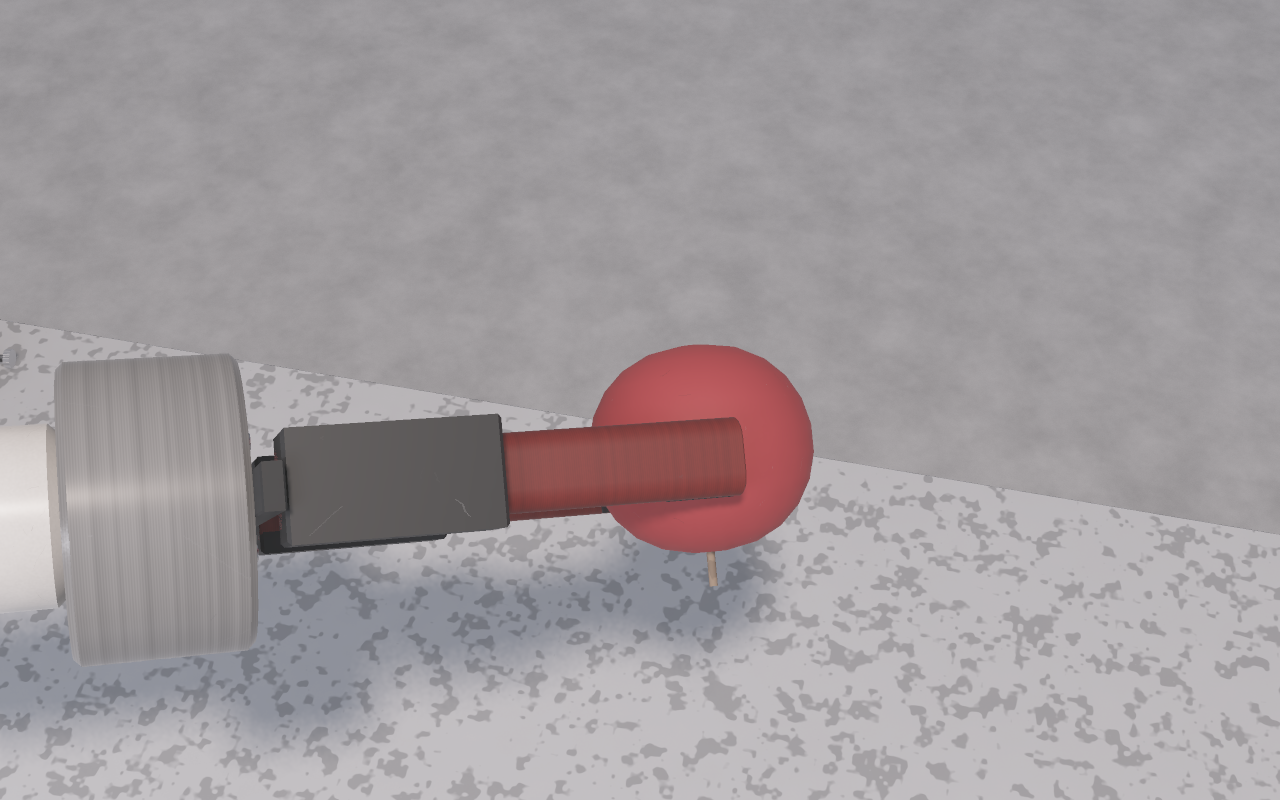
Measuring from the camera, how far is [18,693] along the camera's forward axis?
748 mm

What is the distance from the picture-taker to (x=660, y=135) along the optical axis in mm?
1990

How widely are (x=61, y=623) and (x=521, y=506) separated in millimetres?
399

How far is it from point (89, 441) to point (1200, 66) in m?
1.87

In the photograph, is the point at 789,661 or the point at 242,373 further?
the point at 242,373

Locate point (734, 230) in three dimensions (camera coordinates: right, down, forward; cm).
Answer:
(10.3, -18.4, 188.1)

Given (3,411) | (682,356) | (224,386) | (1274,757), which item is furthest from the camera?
(3,411)

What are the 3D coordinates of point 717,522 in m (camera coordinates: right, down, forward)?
(0.022, 0.035, 0.490)

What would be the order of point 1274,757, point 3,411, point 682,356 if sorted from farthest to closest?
point 3,411 > point 1274,757 > point 682,356

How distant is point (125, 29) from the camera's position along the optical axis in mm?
2132

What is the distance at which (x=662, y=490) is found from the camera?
18.23 inches

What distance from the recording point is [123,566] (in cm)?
43.0

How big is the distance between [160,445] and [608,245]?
144.5 centimetres

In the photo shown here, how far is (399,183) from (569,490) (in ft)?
5.00

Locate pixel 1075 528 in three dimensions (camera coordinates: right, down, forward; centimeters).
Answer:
(20.3, 6.0, 80.5)

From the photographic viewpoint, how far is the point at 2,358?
0.87 metres

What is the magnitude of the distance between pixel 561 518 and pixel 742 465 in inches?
13.78

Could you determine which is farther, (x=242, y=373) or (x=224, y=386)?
(x=242, y=373)

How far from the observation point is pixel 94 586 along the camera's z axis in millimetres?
430

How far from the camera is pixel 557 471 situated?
454 millimetres

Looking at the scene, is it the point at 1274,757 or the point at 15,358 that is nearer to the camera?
the point at 1274,757

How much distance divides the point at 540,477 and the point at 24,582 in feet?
0.44

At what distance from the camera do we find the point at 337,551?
79.9 centimetres
